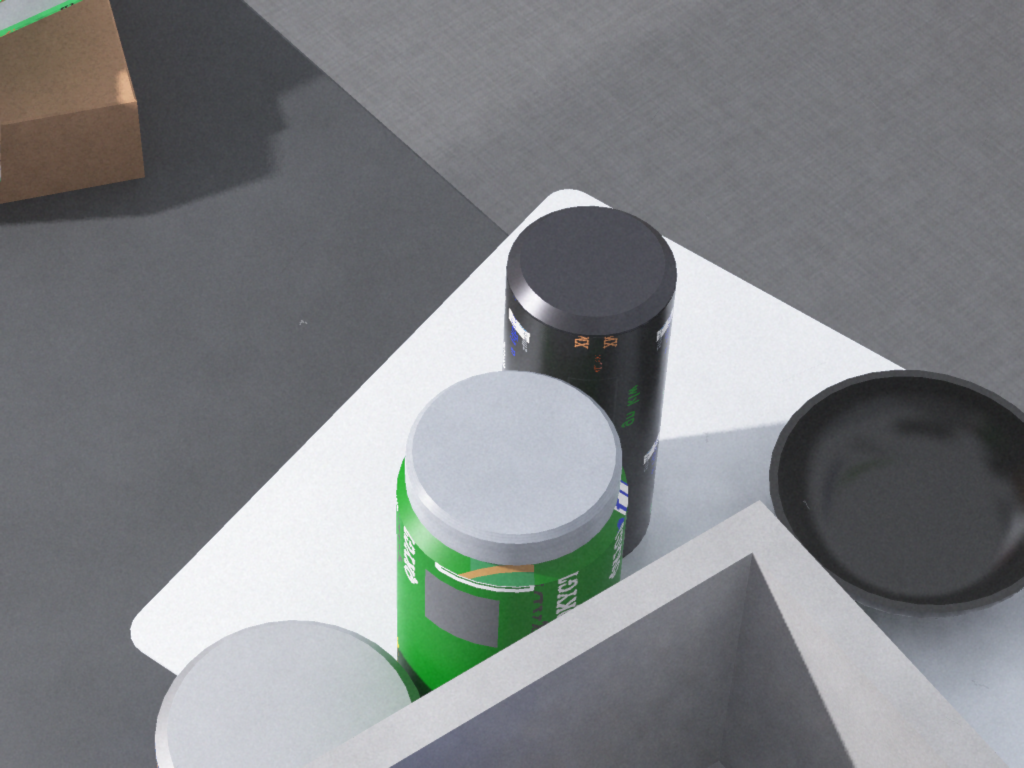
The jar at (502,518) sits 0.846 m from the camera.
The 3D distance between the bowl at (907,491) and the jar at (502,518) comes to 0.209 m.
Measured from the camera, the closer of the bowl at (907,491) and the spot at pixel (900,313) is the bowl at (907,491).
Between the spot at pixel (506,691) and the spot at pixel (885,18), the one lying at greater depth is the spot at pixel (885,18).
The spot at pixel (542,1) is farther from the camera than the spot at pixel (677,587) by 1.567 m.
The depth of the spot at pixel (533,458) is 0.860 m.
